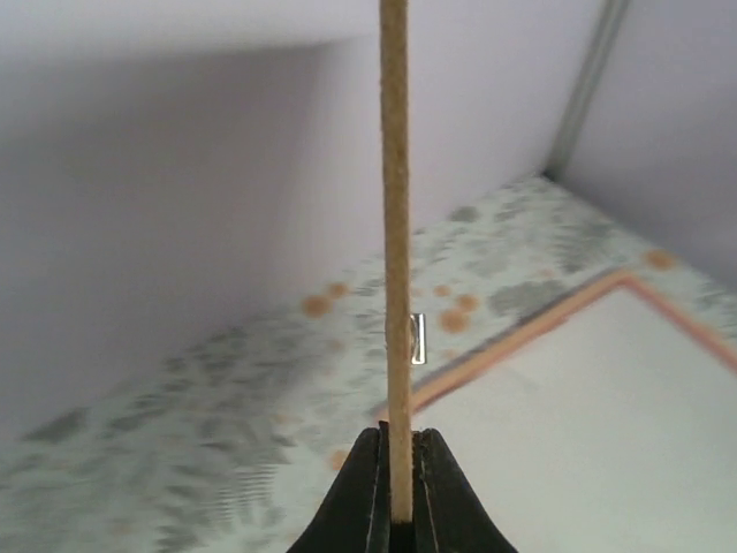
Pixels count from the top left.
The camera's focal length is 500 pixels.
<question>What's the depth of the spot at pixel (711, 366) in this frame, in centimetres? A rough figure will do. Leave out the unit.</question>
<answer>62</answer>
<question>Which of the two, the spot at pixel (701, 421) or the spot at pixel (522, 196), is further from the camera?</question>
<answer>spot at pixel (522, 196)</answer>
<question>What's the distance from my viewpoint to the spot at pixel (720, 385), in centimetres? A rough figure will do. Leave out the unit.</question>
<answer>60</answer>
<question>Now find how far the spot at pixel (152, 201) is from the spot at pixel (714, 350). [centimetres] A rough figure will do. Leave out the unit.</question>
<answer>70</answer>
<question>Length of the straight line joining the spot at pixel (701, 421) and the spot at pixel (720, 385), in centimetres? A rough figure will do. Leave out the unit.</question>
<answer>7</answer>
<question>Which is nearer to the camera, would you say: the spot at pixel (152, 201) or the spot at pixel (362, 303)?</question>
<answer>spot at pixel (152, 201)</answer>
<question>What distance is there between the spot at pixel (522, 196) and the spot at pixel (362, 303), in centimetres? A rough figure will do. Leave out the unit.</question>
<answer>37</answer>
